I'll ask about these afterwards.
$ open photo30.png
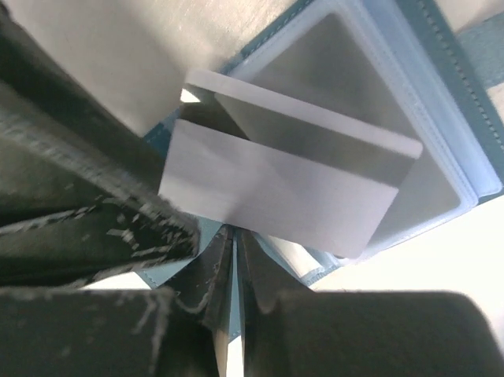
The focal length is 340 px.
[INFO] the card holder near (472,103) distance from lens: 123 millimeters.
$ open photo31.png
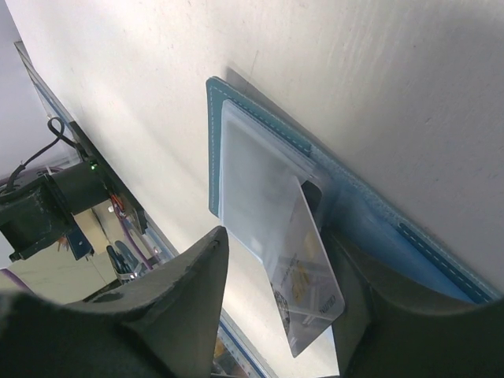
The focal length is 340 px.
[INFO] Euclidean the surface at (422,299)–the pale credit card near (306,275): 65 millimeters.
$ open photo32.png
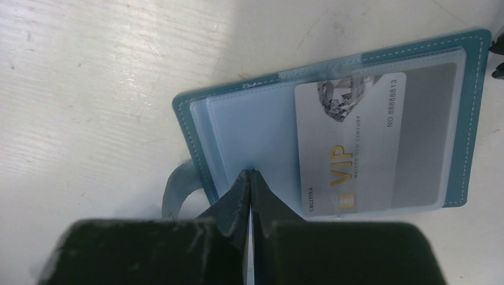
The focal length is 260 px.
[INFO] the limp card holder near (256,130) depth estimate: 145 millimeters.
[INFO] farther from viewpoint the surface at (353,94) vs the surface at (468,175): The surface at (468,175).
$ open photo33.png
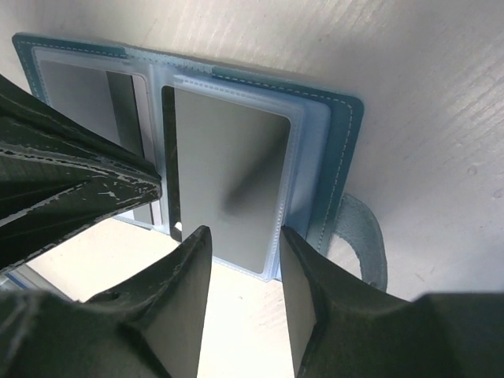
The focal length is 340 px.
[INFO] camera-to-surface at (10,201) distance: 123 millimeters.
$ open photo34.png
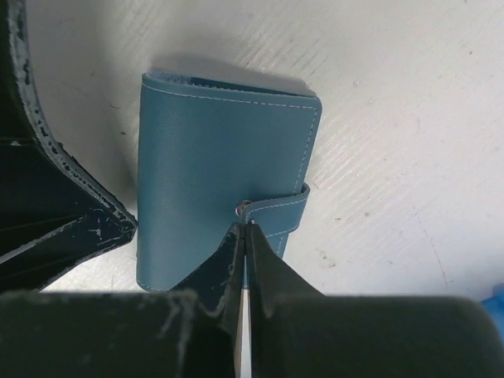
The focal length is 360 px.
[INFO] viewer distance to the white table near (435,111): 174 millimeters.
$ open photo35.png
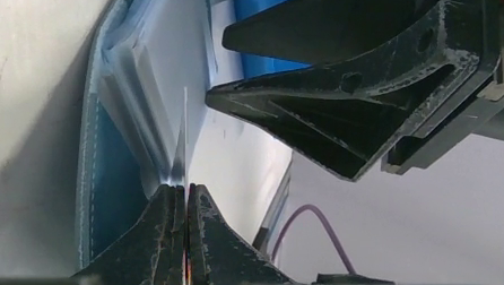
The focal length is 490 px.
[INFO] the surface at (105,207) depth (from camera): 151 millimeters.
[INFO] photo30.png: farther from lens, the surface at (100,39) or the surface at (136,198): The surface at (100,39).
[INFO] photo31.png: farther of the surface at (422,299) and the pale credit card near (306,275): The pale credit card near (306,275).
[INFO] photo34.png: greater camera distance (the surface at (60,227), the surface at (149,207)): The surface at (149,207).
